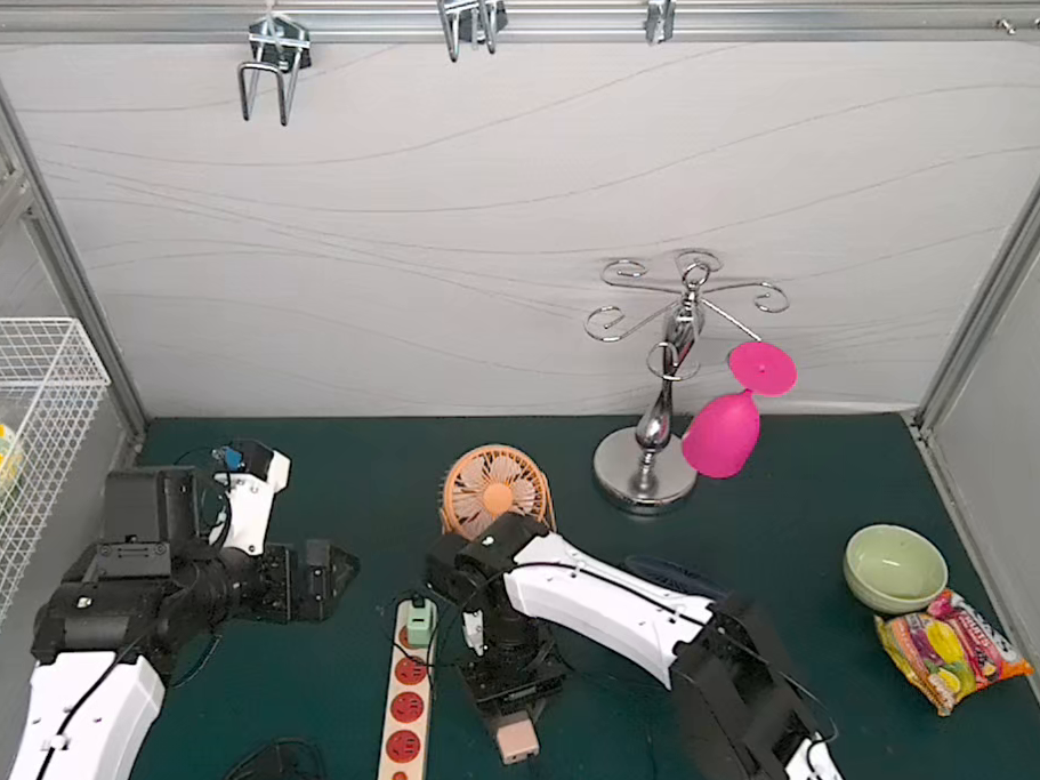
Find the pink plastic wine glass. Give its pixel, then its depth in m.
(722, 435), 0.999 m
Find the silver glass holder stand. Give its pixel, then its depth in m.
(644, 469), 1.162 m
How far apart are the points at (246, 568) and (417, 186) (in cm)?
54.3
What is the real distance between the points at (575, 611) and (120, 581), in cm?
34.3
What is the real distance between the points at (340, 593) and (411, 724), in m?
0.257
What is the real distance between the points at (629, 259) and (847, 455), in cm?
45.9
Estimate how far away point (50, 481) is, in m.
0.724
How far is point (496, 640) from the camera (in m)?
0.812
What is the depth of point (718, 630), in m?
0.639
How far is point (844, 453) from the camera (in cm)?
121.4
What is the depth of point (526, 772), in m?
0.903
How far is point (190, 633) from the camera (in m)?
0.568
